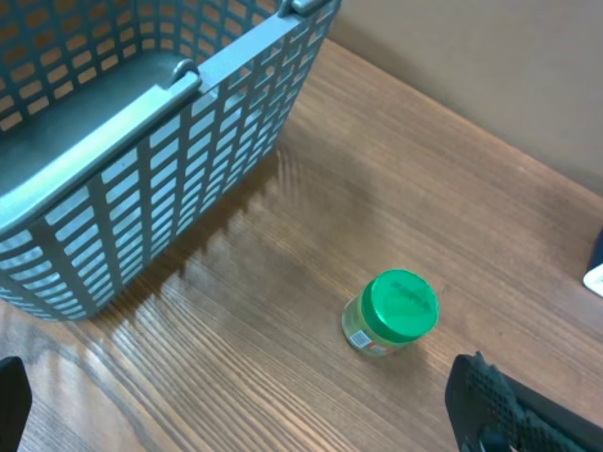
**Question:** fingertips to the jar located at column 391, row 313, forward component along the approach axis only, in inches? Digits only.
**Answer:** 9.2

**Question:** The jar located at column 391, row 313 is on the left or the right of the end effector?
**Answer:** right

